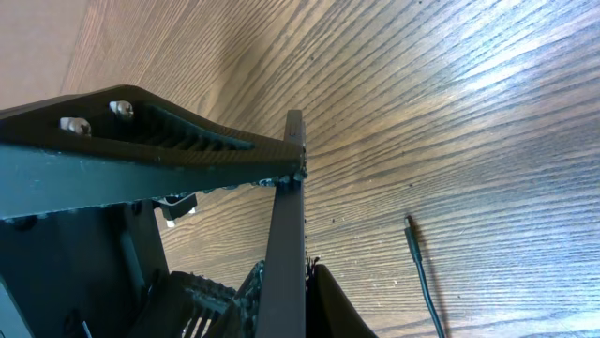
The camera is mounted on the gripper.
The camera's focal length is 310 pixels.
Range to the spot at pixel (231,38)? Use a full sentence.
From the lens, the spot at pixel (231,38) is about 31.0 centimetres away.
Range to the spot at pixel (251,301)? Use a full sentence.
From the lens, the spot at pixel (251,301) is about 6.7 centimetres away.
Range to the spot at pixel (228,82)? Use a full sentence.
From the lens, the spot at pixel (228,82) is about 32.9 centimetres away.
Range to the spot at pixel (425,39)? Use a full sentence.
From the lens, the spot at pixel (425,39) is about 20.3 centimetres away.
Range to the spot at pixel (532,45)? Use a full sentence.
From the lens, the spot at pixel (532,45) is about 17.1 centimetres away.
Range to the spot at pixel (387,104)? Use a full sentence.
From the lens, the spot at pixel (387,104) is about 23.0 centimetres away.
